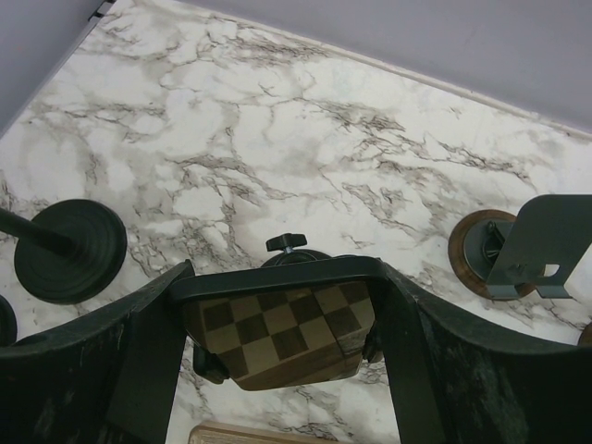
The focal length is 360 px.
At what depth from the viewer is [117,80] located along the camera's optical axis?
0.458 meters

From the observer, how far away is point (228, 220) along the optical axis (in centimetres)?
39.0

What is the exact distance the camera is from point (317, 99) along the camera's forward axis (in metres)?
0.438

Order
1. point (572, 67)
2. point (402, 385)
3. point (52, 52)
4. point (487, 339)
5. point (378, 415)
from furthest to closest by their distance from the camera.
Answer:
point (52, 52), point (572, 67), point (378, 415), point (402, 385), point (487, 339)

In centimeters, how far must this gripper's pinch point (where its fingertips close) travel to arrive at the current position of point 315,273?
4.2

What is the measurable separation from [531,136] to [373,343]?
380mm

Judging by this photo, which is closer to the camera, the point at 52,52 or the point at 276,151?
the point at 276,151

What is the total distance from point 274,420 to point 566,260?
285mm

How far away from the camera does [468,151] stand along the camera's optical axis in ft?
1.336

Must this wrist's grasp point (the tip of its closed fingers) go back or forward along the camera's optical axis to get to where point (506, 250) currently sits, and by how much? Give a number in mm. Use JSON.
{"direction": "forward", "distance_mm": 141}

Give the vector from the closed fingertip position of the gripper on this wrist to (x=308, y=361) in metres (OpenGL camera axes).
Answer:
(0.011, -0.044, -0.019)

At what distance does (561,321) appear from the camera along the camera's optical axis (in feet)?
1.127

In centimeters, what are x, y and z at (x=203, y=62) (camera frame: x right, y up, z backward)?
(-12.2, 20.7, -46.3)

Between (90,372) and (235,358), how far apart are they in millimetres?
85

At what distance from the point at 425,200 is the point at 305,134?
0.504 feet

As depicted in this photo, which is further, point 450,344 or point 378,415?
point 378,415

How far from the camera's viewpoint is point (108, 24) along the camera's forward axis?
49.1 cm

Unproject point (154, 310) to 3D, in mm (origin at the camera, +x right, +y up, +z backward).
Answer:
(-43, -26, -109)

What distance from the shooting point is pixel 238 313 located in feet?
0.393

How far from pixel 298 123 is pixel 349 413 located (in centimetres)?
31.0

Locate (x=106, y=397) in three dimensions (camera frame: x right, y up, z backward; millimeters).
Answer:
(-44, -40, -83)

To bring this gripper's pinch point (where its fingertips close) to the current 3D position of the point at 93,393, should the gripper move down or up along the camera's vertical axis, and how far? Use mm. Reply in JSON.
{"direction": "down", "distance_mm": 17}

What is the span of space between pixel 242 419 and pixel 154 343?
25.8cm

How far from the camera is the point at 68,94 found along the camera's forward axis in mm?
454

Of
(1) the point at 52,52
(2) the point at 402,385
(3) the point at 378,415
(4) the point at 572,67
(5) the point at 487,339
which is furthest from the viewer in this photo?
(1) the point at 52,52

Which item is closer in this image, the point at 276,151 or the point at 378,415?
the point at 378,415

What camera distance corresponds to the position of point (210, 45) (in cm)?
47.2
